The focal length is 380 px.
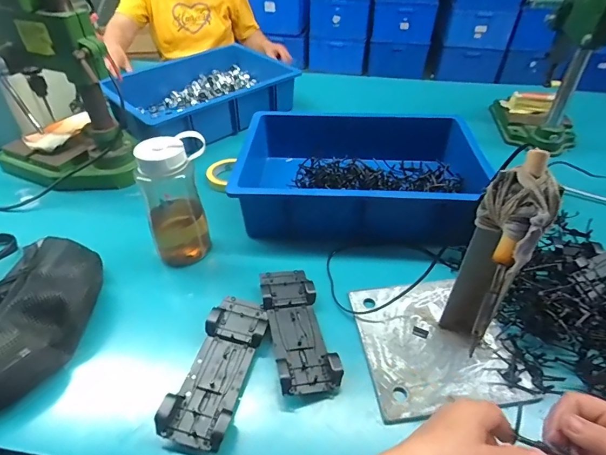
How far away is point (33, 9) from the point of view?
60.7 cm

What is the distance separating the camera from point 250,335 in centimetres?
50.7

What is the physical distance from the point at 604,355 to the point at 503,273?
0.24 metres

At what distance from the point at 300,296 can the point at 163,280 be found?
255 mm

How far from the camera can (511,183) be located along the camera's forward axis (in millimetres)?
372

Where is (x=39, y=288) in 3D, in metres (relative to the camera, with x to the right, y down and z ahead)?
(-0.357, 0.083, 0.510)

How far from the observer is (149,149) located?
0.53 metres

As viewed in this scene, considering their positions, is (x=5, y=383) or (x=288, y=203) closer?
(x=5, y=383)

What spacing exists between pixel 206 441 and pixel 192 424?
25 millimetres

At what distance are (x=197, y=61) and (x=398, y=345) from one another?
95.5 centimetres

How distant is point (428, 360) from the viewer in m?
0.50

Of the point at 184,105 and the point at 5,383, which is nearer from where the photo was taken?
the point at 5,383

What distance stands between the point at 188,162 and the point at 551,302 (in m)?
0.55

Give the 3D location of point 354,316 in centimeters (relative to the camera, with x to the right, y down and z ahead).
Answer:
(7.5, 13.0, 54.8)

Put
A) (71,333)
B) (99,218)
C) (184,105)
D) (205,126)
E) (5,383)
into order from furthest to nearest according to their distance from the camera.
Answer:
(184,105)
(205,126)
(99,218)
(71,333)
(5,383)

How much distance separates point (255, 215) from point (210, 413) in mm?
320

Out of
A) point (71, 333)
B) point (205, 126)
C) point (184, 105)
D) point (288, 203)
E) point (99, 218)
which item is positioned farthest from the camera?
point (184, 105)

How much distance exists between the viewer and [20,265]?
0.55 m

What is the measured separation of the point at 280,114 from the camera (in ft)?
2.73

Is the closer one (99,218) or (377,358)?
(377,358)

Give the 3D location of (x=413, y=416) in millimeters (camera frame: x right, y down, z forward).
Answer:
(130, 222, 443)

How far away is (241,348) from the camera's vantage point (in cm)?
49.8

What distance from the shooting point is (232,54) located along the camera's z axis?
1.13 m
